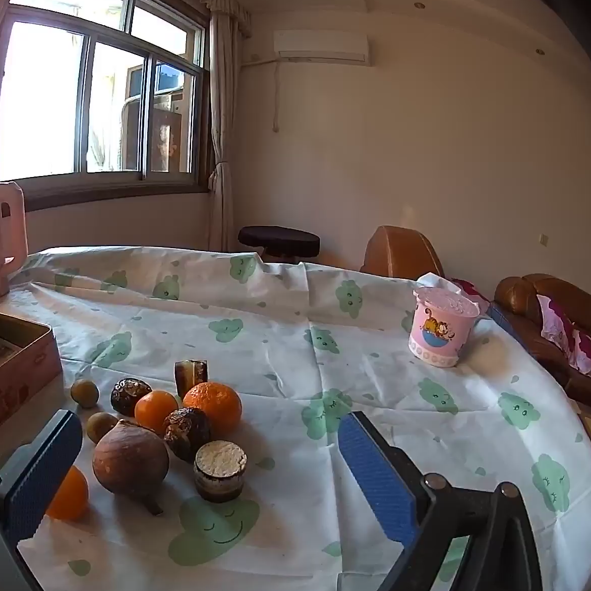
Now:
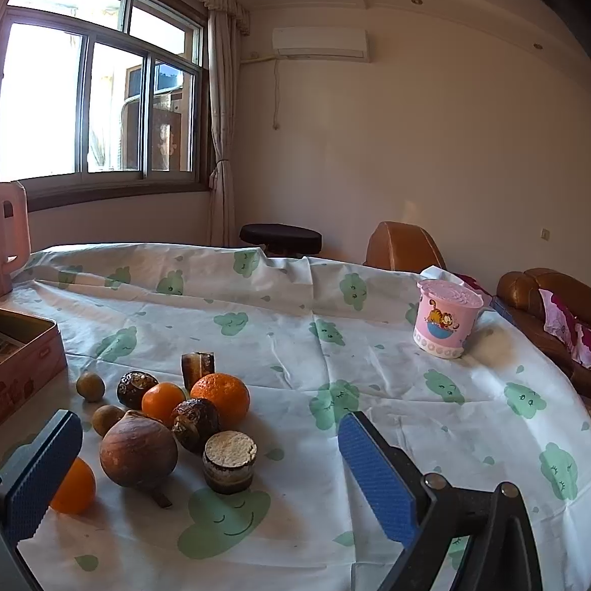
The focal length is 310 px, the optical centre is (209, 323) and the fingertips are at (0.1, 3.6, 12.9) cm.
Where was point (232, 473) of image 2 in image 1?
[222, 483]
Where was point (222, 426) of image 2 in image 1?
[213, 436]
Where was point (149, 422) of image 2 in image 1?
[141, 432]
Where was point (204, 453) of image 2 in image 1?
[195, 462]
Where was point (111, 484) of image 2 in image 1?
[104, 492]
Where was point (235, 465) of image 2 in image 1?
[225, 475]
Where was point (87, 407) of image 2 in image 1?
[81, 413]
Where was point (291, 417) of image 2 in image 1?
[283, 426]
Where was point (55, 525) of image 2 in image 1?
[50, 531]
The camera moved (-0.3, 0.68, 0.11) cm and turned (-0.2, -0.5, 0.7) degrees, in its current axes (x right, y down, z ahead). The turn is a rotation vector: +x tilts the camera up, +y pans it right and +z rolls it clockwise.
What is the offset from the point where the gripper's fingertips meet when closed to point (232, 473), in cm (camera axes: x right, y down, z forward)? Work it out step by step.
In image 1: (222, 483)
Lens distortion: too large to triangulate
Estimated depth ≈ 17.1 cm
Right of the camera ≈ 1.4 cm
Down from the camera ≈ 9.0 cm
Offset = (right, down, depth) - fingertips = (1.4, 9.0, 17.1) - (0.1, 3.6, 12.9) = (1.3, 5.4, 4.2) cm
Between the fingers? no
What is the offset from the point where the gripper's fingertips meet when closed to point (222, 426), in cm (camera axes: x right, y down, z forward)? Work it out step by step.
In image 1: (213, 436)
Lens distortion: small
With the camera's turn undone = (213, 436) rotated by (0.2, 0.5, -0.7) degrees = (217, 435)
Disparity in y = 435 - 426 = 9 px, too small to triangulate
Estimated depth ≈ 22.2 cm
Right of the camera ≈ 1.0 cm
Down from the camera ≈ 7.7 cm
Offset = (right, down, depth) - fingertips = (1.0, 7.7, 22.2) - (0.1, 3.6, 12.9) = (0.9, 4.1, 9.3) cm
Between the fingers? no
